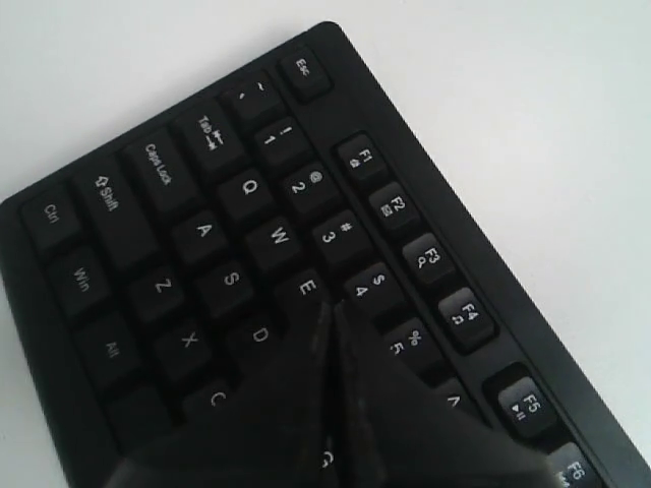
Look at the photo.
- vertical error from the gripper's centerline to the keyboard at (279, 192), wrist view: up 0.028 m
- fingertip advance needed to reach the keyboard: 0.051 m
